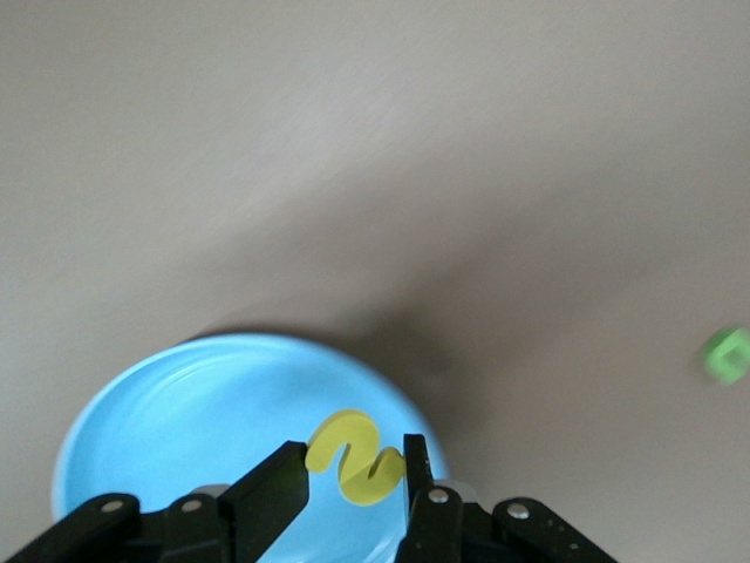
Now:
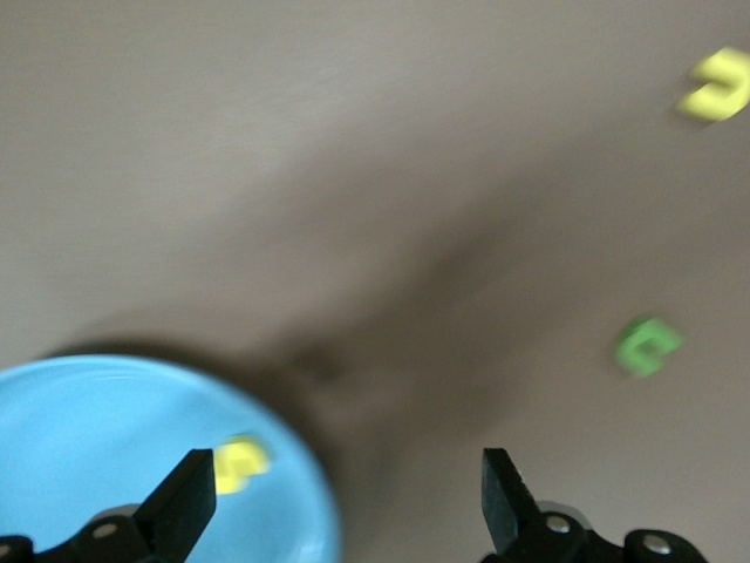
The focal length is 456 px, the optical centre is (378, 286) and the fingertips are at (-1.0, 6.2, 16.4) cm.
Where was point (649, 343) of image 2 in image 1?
[735, 351]
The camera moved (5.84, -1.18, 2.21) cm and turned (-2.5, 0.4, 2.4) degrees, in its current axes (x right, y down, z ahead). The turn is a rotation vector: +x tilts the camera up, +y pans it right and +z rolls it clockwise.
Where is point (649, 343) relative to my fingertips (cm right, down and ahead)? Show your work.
Same point in image 1: (735, 351)
Lens distortion: small
With the camera's turn undone = (735, 351) rotated by (2.5, -0.4, -2.4) degrees = (730, 316)
Disparity in x = 730 − 649 = 81 px
Pixels from centre = 730 − 378 = 352 px
Depth = (focal length × move right − pixels from centre × move ahead) ÷ disparity = (456 × 5.84 − 352 × 2.21) ÷ 81 = (2663.04 − 777.92) ÷ 81 = 1885.12 ÷ 81 = 23.3 cm
Right of the camera = (x − centre x) × depth ÷ focal length = (649 − 378) × 23.3 ÷ 456 = 13.8 cm
Down from the camera = (y − centre y) × depth ÷ focal length = (343 − 286) × 23.3 ÷ 456 = 2.9 cm
From the fingertips = (right, down, depth) − fingertips = (13.8, 2.9, 23.3) − (-1.0, 6.2, 16.4) = (14.8, -3.3, 6.9) cm
Would closing now pinch that exact spot? no
